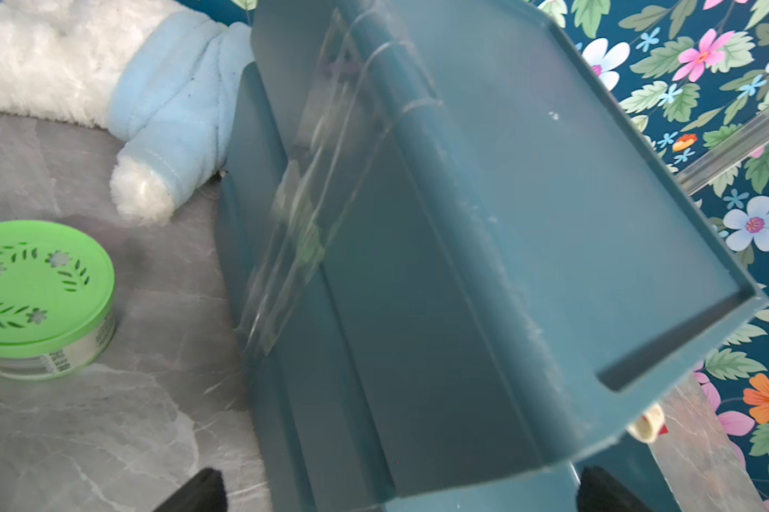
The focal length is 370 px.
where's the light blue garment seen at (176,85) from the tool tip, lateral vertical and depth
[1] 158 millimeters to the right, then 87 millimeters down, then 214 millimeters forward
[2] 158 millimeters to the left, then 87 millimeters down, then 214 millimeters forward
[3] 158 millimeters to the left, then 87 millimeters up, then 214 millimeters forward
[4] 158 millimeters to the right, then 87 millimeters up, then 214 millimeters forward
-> 3
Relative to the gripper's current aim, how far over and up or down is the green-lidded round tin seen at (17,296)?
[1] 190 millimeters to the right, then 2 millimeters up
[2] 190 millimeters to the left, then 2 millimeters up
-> 2
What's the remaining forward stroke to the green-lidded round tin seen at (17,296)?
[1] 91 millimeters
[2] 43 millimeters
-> 1
